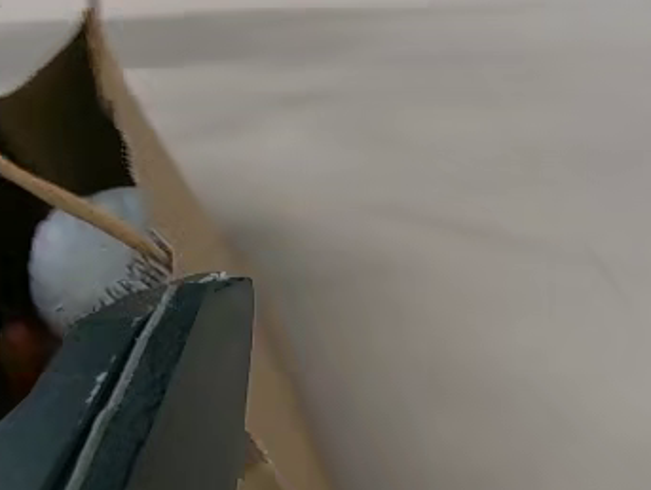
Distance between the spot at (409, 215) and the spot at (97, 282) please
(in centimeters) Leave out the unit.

17.4

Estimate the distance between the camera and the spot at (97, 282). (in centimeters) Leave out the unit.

27.2

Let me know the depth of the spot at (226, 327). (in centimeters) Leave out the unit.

9.0

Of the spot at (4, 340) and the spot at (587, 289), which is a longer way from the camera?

spot at (587, 289)

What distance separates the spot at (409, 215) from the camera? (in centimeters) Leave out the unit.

39.1

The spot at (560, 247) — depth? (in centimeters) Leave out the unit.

36.9

